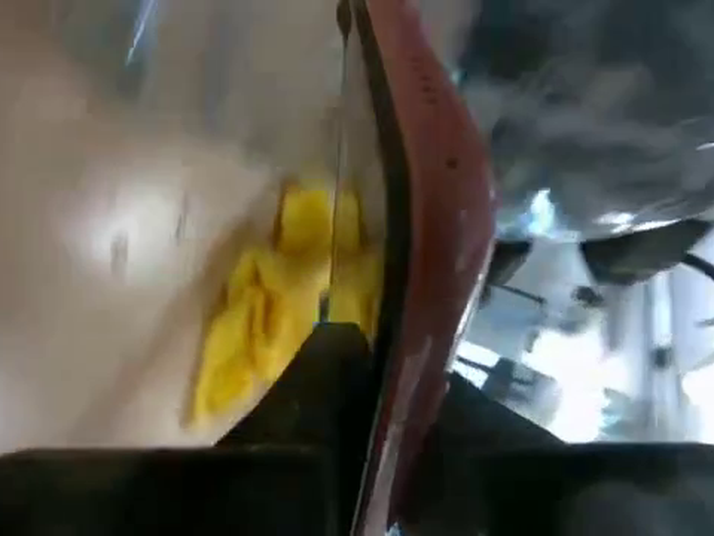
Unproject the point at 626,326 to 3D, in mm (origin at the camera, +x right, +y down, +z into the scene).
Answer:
(1917, 419, 3593)

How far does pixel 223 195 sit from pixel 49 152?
0.434 feet

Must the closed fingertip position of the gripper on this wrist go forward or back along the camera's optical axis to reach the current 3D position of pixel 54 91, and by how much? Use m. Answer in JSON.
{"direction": "forward", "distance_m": 0.039}

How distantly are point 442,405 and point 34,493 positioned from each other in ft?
0.166

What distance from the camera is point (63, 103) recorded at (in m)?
0.154

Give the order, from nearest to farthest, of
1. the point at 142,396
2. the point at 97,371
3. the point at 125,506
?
the point at 125,506 → the point at 97,371 → the point at 142,396

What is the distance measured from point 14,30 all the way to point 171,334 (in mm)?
184

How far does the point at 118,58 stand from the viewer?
6.70 inches

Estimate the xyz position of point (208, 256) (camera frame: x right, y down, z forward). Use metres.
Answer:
(-0.091, -0.007, 0.291)

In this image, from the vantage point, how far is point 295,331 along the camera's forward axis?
1.235ft

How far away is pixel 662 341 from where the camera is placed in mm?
3365

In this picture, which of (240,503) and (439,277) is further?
(439,277)

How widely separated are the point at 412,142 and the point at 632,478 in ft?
0.141

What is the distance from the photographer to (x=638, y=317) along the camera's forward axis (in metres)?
3.569

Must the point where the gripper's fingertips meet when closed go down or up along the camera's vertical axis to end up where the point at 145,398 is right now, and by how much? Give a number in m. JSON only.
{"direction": "down", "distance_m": 0.057}

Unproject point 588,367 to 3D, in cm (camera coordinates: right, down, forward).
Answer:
(166.4, 71.5, 362.7)

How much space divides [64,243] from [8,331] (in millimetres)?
36

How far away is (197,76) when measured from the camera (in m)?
0.220

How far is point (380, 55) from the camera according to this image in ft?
0.246

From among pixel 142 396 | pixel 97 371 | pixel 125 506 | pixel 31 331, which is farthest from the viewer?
pixel 142 396

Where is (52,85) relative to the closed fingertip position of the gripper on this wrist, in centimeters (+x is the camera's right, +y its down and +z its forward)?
(-10.0, -7.7, 3.8)

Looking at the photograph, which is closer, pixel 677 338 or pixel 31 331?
pixel 31 331

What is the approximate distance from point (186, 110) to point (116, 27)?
0.058m

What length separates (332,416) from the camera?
2.62 inches

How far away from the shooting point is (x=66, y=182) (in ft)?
0.544

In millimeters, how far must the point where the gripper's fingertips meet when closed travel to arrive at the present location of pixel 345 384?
34

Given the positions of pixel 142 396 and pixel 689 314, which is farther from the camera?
pixel 689 314
